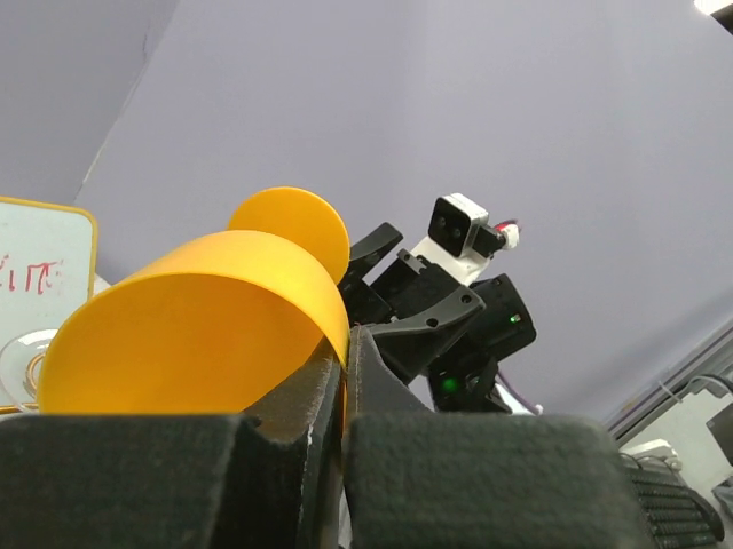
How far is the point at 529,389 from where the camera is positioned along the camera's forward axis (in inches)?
32.19

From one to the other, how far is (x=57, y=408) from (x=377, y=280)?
281 mm

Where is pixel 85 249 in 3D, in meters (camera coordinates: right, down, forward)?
(-0.363, -0.038, 0.567)

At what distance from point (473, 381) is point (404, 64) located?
19.53 inches

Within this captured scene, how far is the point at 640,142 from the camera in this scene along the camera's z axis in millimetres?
658

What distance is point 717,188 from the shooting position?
66.1cm

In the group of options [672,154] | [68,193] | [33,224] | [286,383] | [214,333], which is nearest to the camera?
[286,383]

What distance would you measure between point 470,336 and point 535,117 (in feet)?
1.387

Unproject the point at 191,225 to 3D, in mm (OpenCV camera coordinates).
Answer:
(-334, -101, 837)

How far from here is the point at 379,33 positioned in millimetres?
676

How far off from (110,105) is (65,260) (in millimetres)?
360

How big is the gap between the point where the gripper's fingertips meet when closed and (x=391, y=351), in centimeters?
17.4

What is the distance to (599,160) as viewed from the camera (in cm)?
67.5

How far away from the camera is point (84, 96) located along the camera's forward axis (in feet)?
2.306

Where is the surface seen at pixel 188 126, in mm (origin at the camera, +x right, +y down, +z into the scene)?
(-318, -269, 780)

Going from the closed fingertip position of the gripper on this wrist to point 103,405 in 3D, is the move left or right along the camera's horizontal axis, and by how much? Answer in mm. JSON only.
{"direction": "left", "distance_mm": 71}

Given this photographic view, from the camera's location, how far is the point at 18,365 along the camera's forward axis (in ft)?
0.812

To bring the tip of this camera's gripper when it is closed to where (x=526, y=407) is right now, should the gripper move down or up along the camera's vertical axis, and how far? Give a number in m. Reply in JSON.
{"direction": "down", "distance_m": 0.125}

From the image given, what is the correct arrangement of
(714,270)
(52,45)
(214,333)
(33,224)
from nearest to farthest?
(214,333) → (33,224) → (52,45) → (714,270)

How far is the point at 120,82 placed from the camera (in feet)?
2.453

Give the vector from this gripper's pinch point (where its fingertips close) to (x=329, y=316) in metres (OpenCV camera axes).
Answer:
(-0.005, -0.009, -0.023)

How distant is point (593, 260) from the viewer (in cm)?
72.5

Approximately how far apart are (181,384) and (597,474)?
0.468 ft

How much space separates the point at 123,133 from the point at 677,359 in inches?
41.38

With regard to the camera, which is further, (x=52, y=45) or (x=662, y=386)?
(x=662, y=386)

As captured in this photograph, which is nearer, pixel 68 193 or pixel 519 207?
pixel 519 207

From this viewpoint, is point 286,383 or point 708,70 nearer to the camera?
point 286,383
